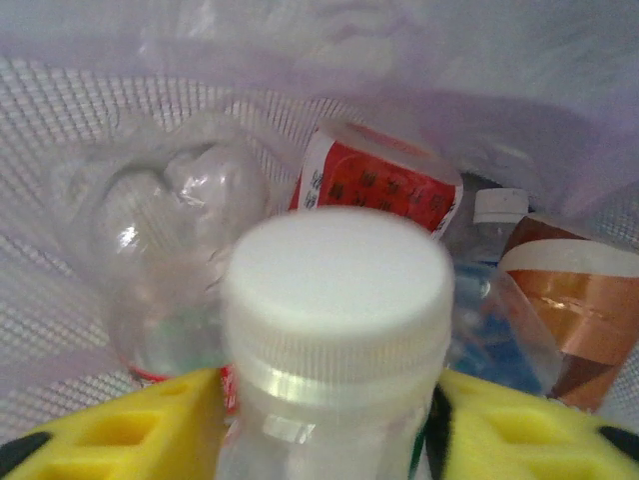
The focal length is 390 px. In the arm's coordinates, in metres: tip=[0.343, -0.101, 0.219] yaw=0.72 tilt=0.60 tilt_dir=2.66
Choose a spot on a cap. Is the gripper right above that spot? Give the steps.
Cap: at (337, 292)
Spot straight below the gripper: (321, 389)
Gap right in the picture: about 0.010 m
Gap up in the picture: about 0.023 m
Picture right, in the arm's axes = (cos(yaw), sin(yaw)) = (cos(0.72), sin(0.72)) = (0.752, 0.659)
Picture up, in the arm's axes = (-sin(yaw), cos(yaw)) = (-0.659, 0.752)
Move = gap right * picture right + gap up * picture up = 0.010 * (0.752, 0.659) + 0.023 * (-0.659, 0.752) = (-0.008, 0.024) m
Target = tip + move = (0.343, -0.101) + (-0.008, 0.024) = (0.335, -0.077) m
Distance to move = sqrt((-0.008)^2 + 0.024^2) = 0.025 m
Lined up (within 0.02 m)? 0.025 >= 0.02, so no
